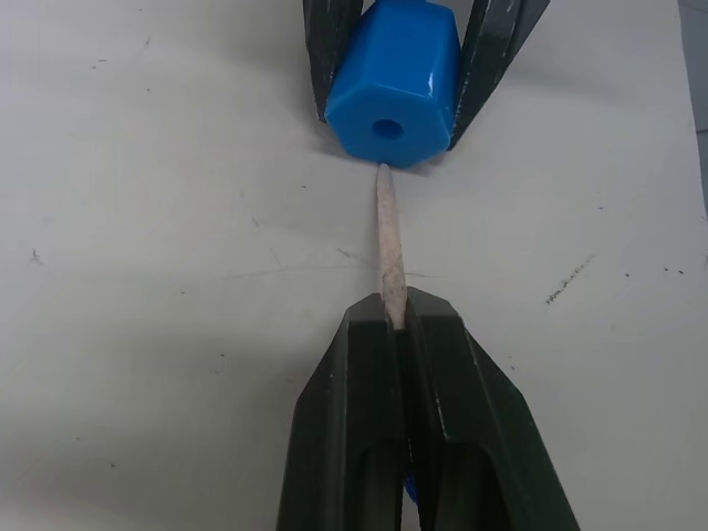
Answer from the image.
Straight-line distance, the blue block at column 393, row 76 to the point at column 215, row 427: 8 cm.
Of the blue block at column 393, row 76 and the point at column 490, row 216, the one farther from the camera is the point at column 490, row 216.
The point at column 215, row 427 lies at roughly 9 cm from the camera.
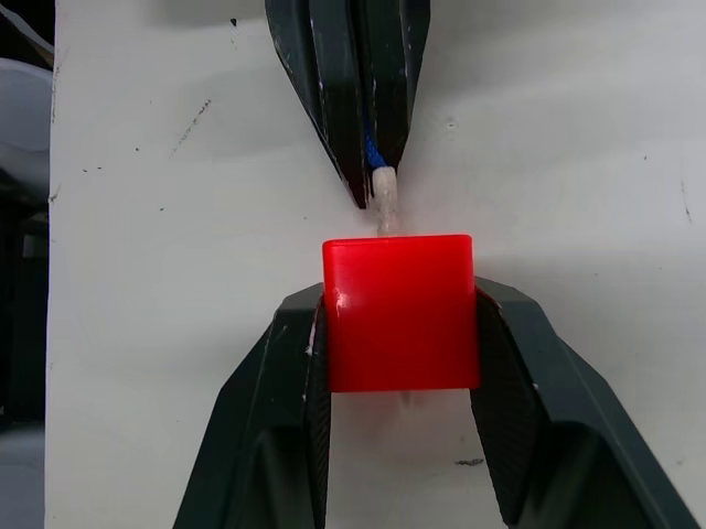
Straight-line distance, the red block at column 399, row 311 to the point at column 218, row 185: 6 cm.
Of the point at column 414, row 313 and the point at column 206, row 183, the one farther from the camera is the point at column 206, row 183.
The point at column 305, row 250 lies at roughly 11 cm from the camera.
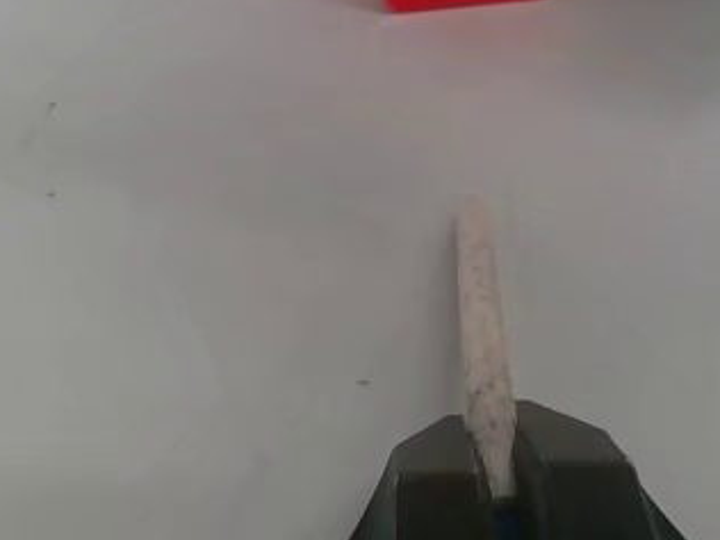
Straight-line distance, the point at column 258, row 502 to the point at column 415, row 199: 5 cm.
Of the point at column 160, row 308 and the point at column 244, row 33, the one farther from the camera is the point at column 244, row 33.
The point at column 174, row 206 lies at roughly 12 cm from the camera.
